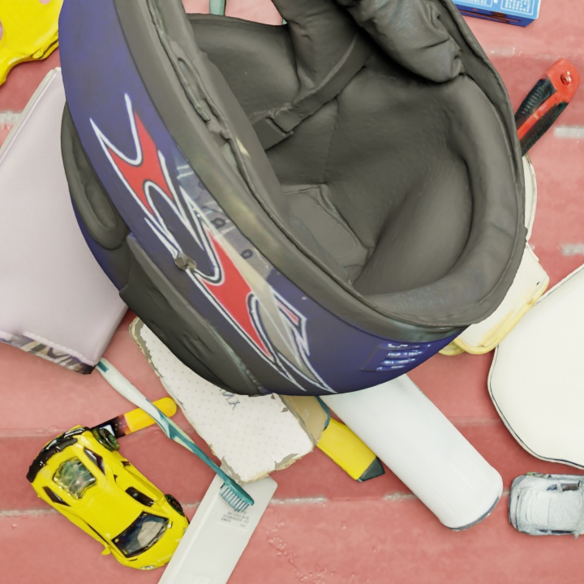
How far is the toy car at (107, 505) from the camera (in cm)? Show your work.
Edges: (47, 443), (173, 554)
Real size ≈ 14.0 cm
Size in the image = √((173 − 47)² + (554 − 443)²) = 168 px
Focal length ≈ 740 px
Distance = focal length × real size ÷ size in the image = 740 × 14.0 ÷ 168 = 61.7 cm
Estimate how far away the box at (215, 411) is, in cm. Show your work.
Edges: (129, 331), (327, 419)
Real size ≈ 17.8 cm
Size in the image = √((327 − 129)² + (419 − 331)²) = 217 px
Distance = focal length × real size ÷ size in the image = 740 × 17.8 ÷ 217 = 60.7 cm
